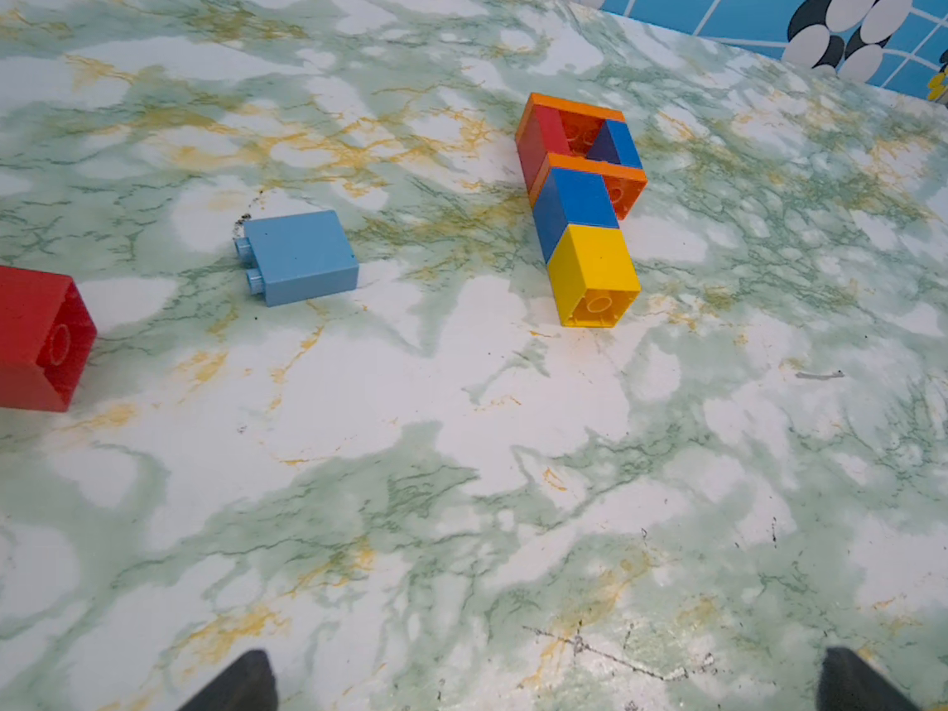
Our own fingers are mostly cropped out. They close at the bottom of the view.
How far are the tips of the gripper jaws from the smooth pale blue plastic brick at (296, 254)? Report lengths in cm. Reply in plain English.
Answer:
Distance from the claw tips to the smooth pale blue plastic brick at (296, 254) is estimated at 19.9 centimeters.
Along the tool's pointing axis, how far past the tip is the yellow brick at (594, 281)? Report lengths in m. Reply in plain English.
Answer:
Projected onto the approach axis, the distance from the fingertips to the yellow brick at (594, 281) comes to 0.200 meters.
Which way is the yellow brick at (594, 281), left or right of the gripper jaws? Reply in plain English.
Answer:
The side of the gripper that the yellow brick at (594, 281) is on is the right.
